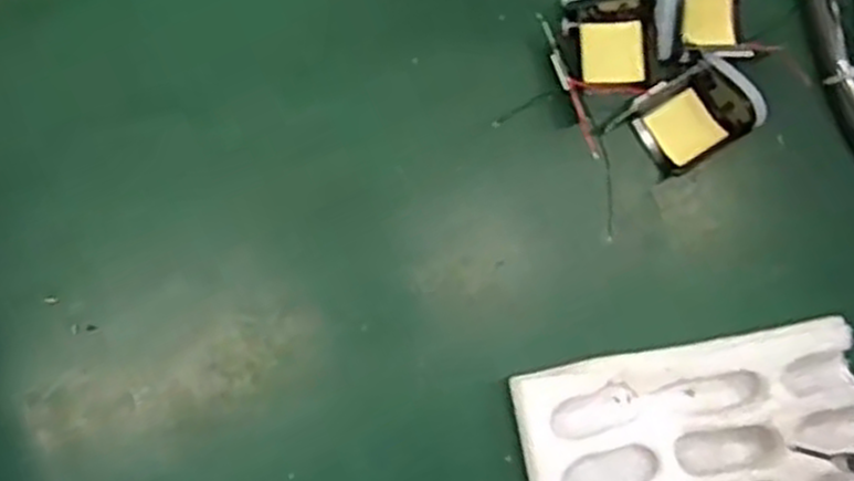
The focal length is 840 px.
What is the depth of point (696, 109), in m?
0.330
